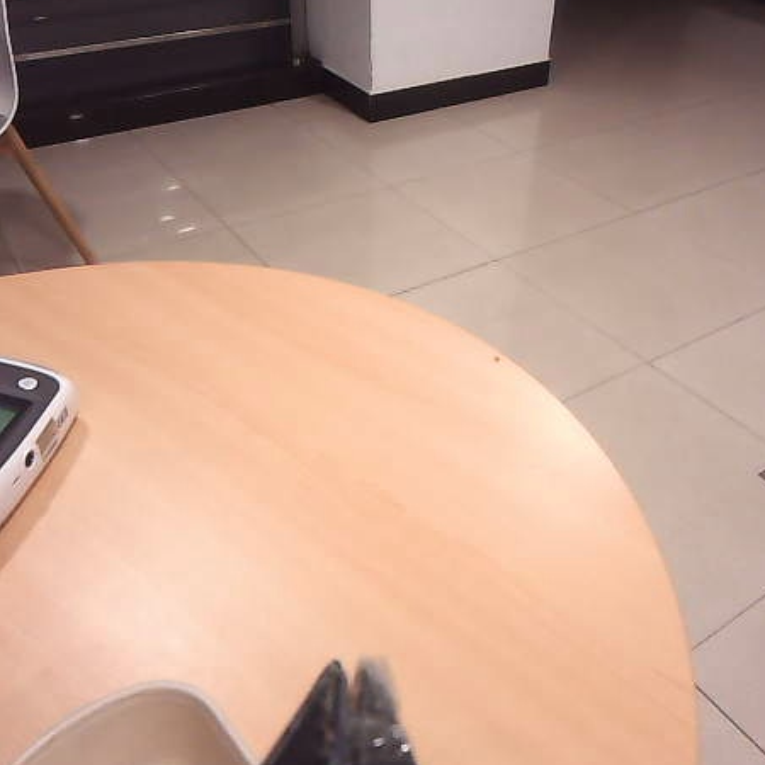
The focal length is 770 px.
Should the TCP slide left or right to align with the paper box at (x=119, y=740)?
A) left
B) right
A) left
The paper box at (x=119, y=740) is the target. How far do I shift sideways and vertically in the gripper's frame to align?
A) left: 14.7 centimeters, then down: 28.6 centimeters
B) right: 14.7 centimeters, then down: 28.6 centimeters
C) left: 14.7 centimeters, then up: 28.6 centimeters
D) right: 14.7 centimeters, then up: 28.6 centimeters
A) left: 14.7 centimeters, then down: 28.6 centimeters
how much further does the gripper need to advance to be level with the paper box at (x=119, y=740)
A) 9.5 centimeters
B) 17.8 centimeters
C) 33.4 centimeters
B) 17.8 centimeters
